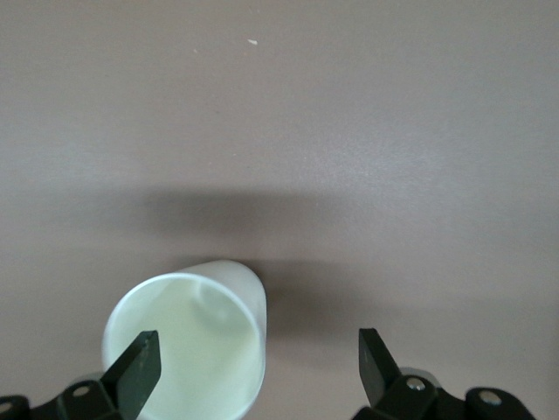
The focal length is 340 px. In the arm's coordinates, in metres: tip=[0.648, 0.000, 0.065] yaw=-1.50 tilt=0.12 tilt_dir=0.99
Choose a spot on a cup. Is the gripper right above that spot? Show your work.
Cup: pixel (206, 308)
Spot straight below the gripper: (265, 318)
Offset right in the picture: about -0.048 m
Offset up in the picture: about -0.011 m, ignoring height (the point only appears above the landing spot because of the viewpoint)
Picture right, in the arm's axes = (cos(yaw), sin(yaw)) = (cos(-1.50), sin(-1.50)) = (0.071, -0.997)
Picture up, in the arm's axes = (-sin(yaw), cos(yaw)) = (0.997, 0.071)
Move = offset right * picture right + offset up * picture up = -0.048 * (0.071, -0.997) + (-0.011) * (0.997, 0.071) = (-0.014, 0.047) m
New position = tip + move = (0.648, 0.000) + (-0.014, 0.047) = (0.634, 0.047) m
Distance to move = sqrt((-0.014)^2 + 0.047^2) = 0.049 m
Lined up (within 0.02 m)? 0.049 >= 0.02, so no
